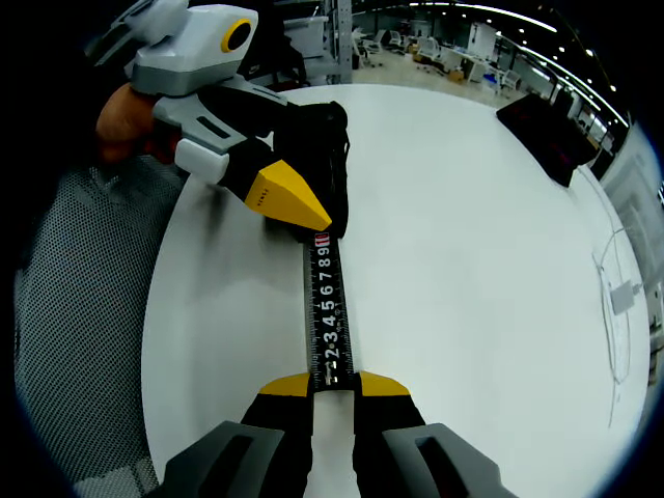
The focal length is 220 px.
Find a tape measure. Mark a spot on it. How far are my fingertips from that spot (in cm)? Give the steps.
Where the fingertips would meet: pixel (340, 363), depth ~ 12.5 cm
Tape measure: pixel (330, 355), depth ~ 10.9 cm
Forward = object depth - fingertip depth = 10.9 - 12.5 = -1.6 cm
Right of the fingertips ~ -0.6 cm
Down from the fingertips ~ -1.3 cm
Distance = sqrt(forward**2 + right**2 + down**2) = sqrt((-1.6)**2 + (-0.6)**2 + (-1.3)**2) = 2.1 cm
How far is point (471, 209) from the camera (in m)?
0.175
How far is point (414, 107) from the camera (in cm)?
27.0
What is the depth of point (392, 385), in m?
0.086
